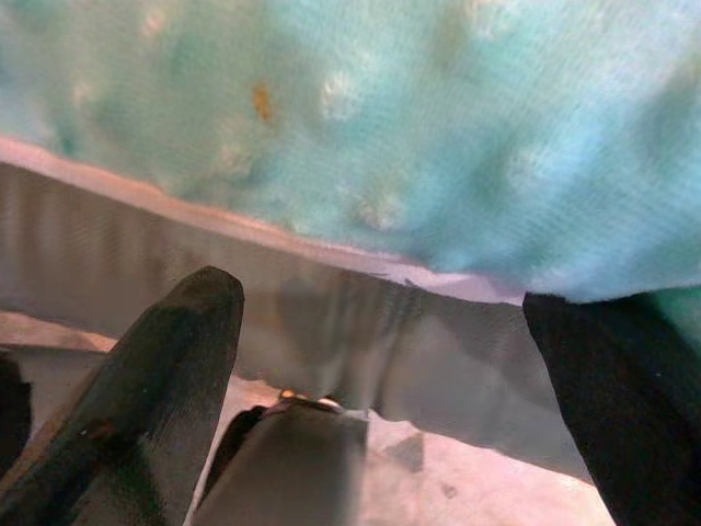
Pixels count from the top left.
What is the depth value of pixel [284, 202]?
2.9 inches
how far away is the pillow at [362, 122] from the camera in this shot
2.4 inches
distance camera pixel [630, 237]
2.4 inches
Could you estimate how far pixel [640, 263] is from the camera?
2.5 inches
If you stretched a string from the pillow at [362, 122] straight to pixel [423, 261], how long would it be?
1.0 inches
